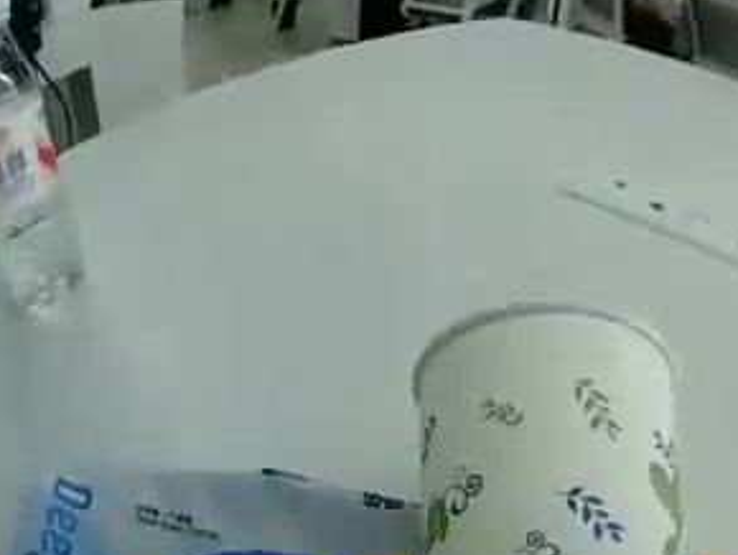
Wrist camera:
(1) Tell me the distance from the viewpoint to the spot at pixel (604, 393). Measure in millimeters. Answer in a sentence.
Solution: The camera is separated from the spot at pixel (604, 393) by 102 mm.
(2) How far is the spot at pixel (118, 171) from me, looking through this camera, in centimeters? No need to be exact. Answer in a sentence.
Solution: The spot at pixel (118, 171) has a depth from the camera of 43 cm.
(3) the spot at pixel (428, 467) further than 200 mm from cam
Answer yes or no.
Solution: no
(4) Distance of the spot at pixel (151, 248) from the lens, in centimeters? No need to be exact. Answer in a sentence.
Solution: In camera coordinates, the spot at pixel (151, 248) has a depth of 32 cm.
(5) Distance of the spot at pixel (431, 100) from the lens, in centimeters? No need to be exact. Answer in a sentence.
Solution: Looking through the camera, the spot at pixel (431, 100) is about 51 cm away.
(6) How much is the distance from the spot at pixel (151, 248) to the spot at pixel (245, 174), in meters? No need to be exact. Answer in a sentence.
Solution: As the crow flies, the spot at pixel (151, 248) to the spot at pixel (245, 174) is 0.10 m.
